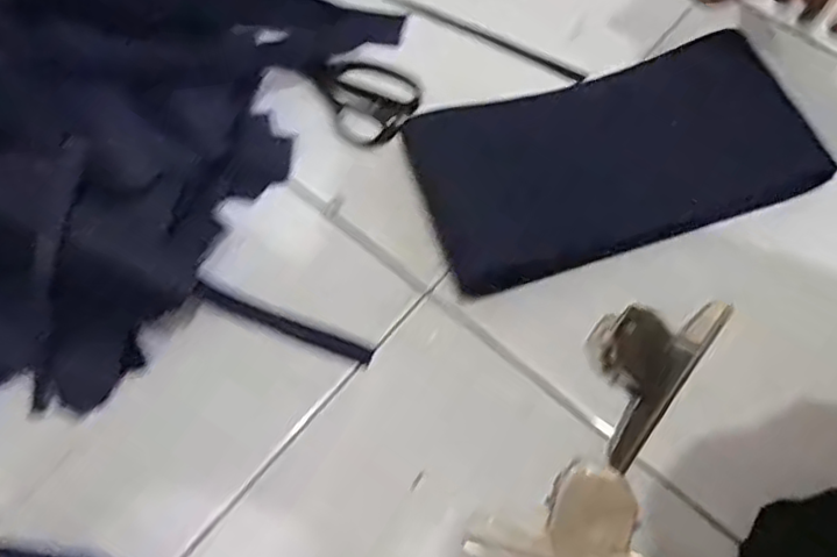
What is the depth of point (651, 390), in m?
0.49
